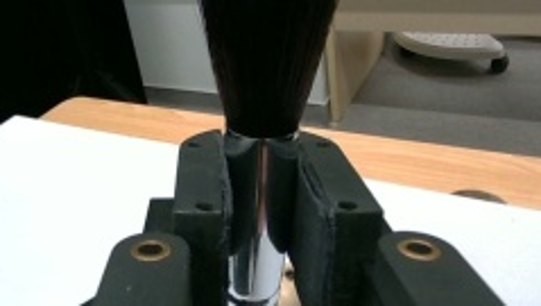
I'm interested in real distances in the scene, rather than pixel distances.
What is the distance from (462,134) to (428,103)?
0.683 ft

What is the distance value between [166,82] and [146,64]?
0.101 m

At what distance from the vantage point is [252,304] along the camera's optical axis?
10.9cm

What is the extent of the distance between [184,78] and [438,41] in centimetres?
92.0

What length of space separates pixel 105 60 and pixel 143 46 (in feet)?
0.573

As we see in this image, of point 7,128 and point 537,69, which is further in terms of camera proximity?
point 537,69

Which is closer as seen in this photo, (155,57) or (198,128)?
(198,128)

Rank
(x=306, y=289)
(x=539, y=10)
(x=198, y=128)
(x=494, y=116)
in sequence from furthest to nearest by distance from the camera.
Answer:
(x=494, y=116)
(x=539, y=10)
(x=198, y=128)
(x=306, y=289)

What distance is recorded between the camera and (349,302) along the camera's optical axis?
0.267 ft

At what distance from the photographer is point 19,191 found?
0.471m

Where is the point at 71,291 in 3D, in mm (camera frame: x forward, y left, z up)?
(354, 149, -103)

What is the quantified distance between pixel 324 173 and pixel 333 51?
1.503 m

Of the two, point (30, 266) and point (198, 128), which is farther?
point (198, 128)

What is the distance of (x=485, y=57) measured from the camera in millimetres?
1792

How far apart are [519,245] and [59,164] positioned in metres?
0.423

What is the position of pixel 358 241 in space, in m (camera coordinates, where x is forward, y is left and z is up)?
(0.078, -0.013, -0.014)

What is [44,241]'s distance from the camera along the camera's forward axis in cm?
40.4

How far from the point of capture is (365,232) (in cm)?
7.8

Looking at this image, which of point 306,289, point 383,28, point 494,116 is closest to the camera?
point 306,289

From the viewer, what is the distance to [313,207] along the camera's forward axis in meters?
0.084

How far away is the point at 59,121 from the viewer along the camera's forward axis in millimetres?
632

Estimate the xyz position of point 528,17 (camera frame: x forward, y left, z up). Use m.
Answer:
(1.310, -0.642, 0.343)

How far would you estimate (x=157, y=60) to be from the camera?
1766mm
